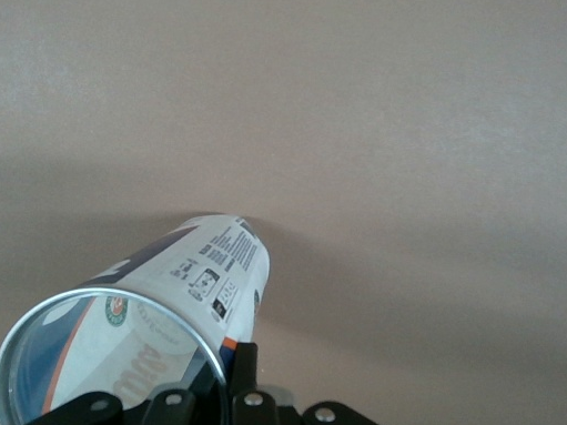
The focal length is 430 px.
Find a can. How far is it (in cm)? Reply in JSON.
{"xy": [71, 353], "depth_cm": 17.1}
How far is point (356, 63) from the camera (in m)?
0.314
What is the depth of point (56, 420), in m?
0.107
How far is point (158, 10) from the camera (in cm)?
30.8
